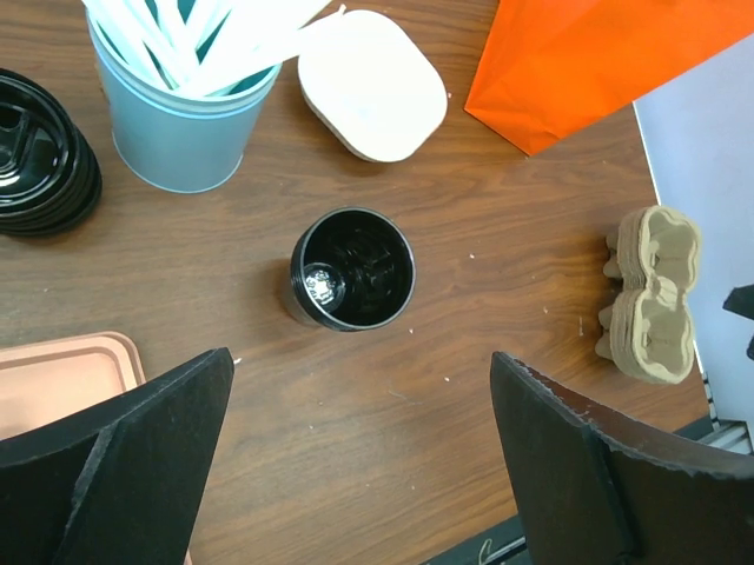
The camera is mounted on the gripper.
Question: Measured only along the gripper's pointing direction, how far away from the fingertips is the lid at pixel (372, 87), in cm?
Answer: ~39 centimetres

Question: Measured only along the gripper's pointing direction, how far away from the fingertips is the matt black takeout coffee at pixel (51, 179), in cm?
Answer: ~16 centimetres

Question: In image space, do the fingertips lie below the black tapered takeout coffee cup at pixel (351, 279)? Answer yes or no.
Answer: yes

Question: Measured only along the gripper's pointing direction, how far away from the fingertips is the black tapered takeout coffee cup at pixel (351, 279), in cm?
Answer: ~20 centimetres

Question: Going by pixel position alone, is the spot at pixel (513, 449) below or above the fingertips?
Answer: below

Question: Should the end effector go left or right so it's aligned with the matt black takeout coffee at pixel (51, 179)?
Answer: left

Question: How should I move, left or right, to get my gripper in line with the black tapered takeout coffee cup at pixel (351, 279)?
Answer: left

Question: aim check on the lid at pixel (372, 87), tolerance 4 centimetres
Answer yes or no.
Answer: no

